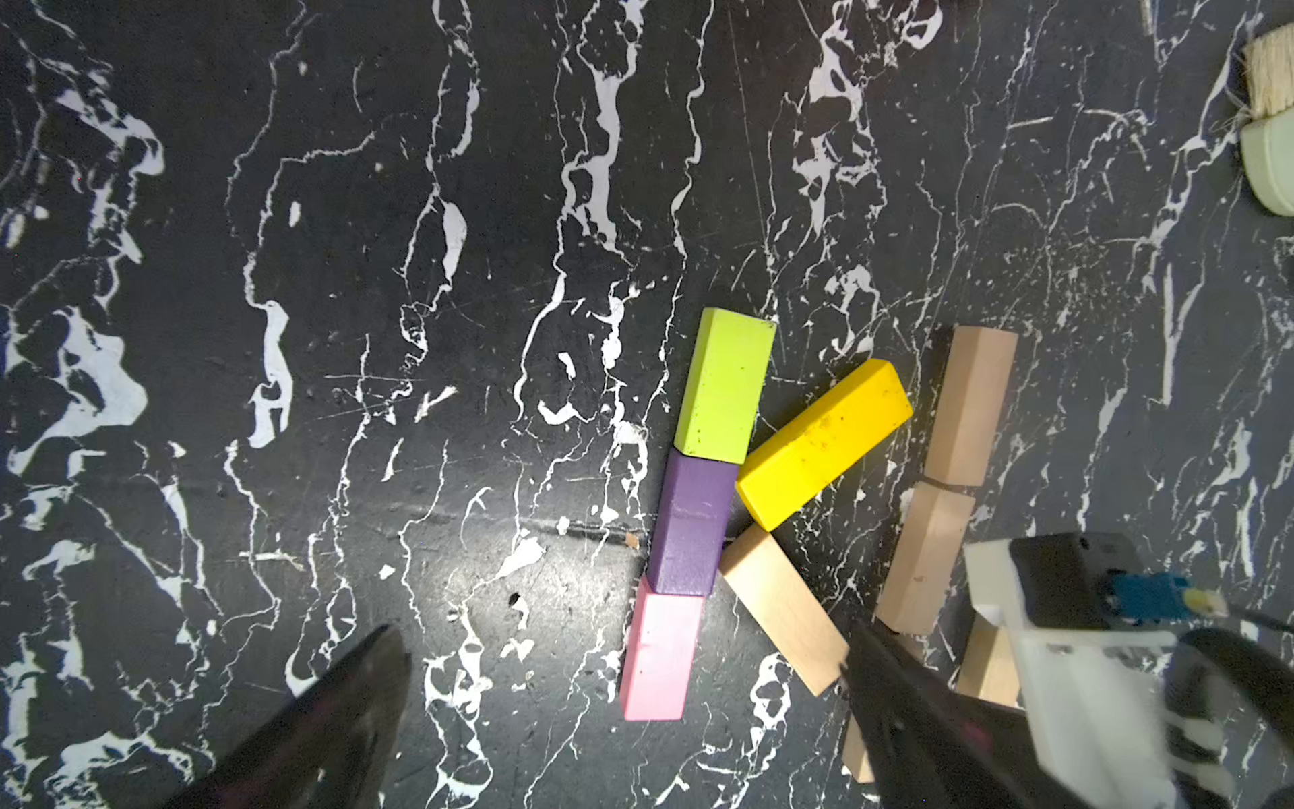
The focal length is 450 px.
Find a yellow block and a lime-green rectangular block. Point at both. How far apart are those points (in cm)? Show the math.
Yellow block: pixel (860, 411), depth ≈ 21.2 cm
Lime-green rectangular block: pixel (734, 338), depth ≈ 19.3 cm
Gap across the image ≈ 7.0 cm
Depth gap = 21.2 - 19.3 = 1.9 cm
Straight-line distance = sqrt(gap across the image^2 + depth gap^2) = sqrt(7.0^2 + 1.9^2) = 7.3 cm
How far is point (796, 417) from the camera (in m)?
0.219
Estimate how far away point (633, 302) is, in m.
0.196
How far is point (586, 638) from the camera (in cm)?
21.6
